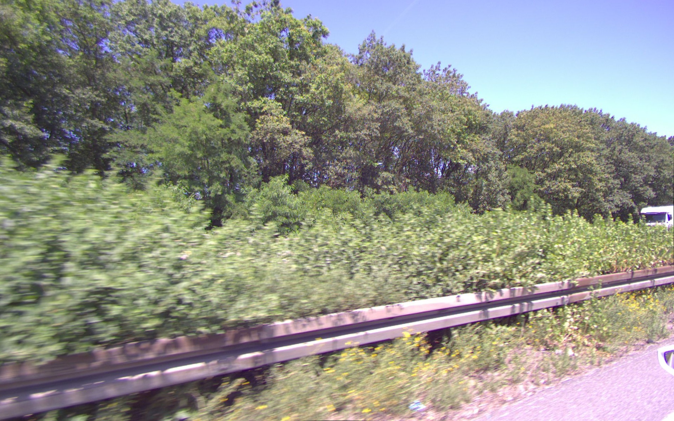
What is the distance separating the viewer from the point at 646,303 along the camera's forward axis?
5053mm

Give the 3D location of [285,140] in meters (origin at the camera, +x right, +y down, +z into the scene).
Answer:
(-5.47, -7.05, 35.04)

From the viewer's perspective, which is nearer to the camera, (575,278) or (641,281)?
(575,278)

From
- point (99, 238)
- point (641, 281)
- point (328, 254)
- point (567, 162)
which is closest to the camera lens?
point (99, 238)

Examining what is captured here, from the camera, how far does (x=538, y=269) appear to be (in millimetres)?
3804

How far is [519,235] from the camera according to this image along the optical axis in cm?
414

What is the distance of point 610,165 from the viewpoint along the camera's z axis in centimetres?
5616

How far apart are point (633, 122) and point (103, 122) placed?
80706 mm

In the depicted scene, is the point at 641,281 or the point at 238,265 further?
the point at 641,281

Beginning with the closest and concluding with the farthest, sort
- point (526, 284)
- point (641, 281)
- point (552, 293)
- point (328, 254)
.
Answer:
point (328, 254) → point (526, 284) → point (552, 293) → point (641, 281)

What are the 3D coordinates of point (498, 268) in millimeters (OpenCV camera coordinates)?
(1672, 565, 3633)

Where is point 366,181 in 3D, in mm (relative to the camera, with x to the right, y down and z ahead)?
(3130, -3509, 40163)

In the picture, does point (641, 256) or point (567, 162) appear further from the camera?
point (567, 162)

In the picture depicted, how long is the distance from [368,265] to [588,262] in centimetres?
336

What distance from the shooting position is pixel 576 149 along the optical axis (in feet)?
171

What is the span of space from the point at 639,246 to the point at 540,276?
7.04 ft

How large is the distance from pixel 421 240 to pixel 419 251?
13 cm

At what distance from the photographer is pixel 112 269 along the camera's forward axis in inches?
80.6

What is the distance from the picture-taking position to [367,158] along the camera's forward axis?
1369 inches

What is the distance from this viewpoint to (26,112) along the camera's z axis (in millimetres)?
25959

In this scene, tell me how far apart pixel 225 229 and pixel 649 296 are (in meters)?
6.81

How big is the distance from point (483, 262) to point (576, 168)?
5819 centimetres

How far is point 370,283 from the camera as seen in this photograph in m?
3.01
